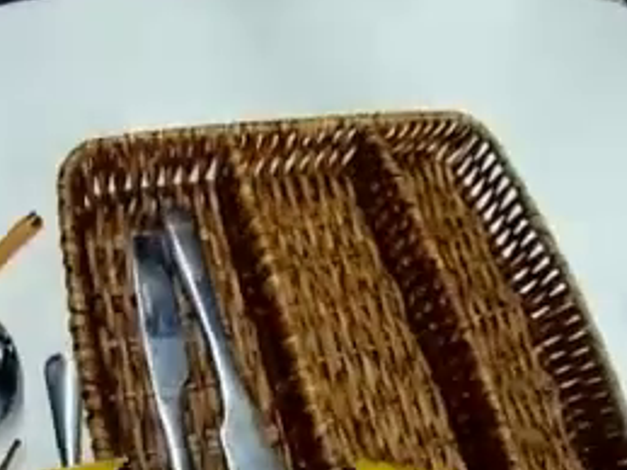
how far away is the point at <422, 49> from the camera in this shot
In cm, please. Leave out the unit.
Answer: 44.3
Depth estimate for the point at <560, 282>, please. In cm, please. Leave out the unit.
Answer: 27.3
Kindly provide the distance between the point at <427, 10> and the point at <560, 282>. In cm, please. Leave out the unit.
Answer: 33.7
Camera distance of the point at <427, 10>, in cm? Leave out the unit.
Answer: 49.0
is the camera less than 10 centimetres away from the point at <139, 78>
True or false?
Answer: false
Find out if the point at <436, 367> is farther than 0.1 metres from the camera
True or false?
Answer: true
